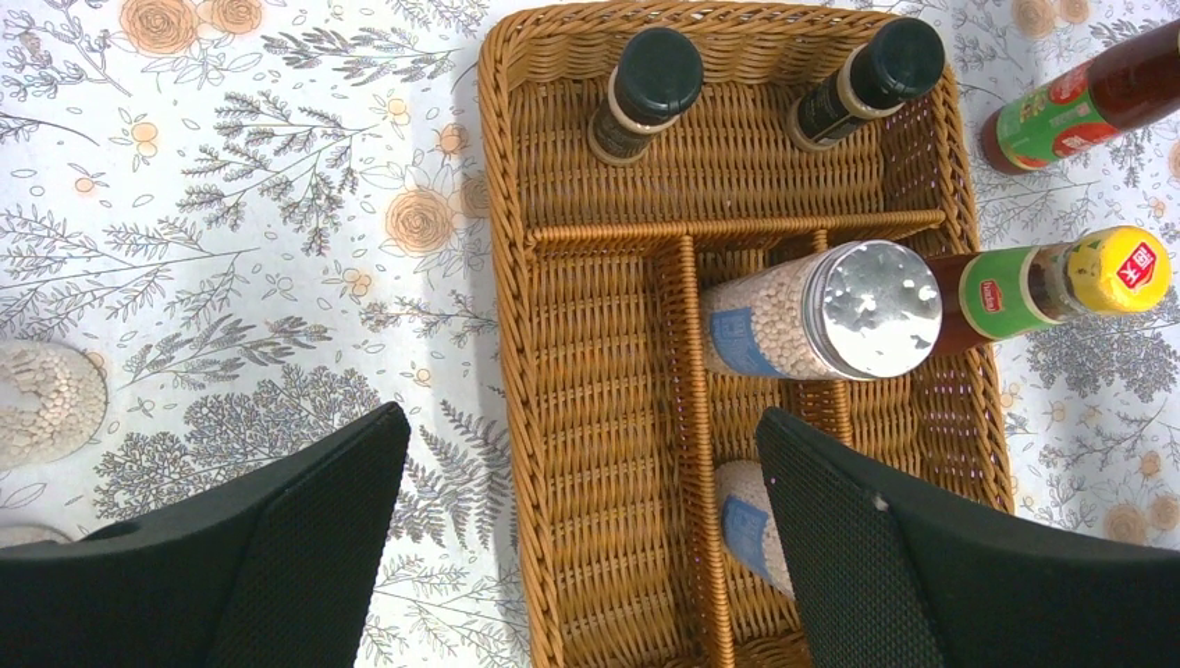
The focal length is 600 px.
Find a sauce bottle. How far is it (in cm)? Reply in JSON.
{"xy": [1116, 93], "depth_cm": 35.0}
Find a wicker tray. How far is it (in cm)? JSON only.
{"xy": [617, 237], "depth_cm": 32.2}
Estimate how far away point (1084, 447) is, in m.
0.449
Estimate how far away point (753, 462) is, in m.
0.367
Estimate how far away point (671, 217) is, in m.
0.388
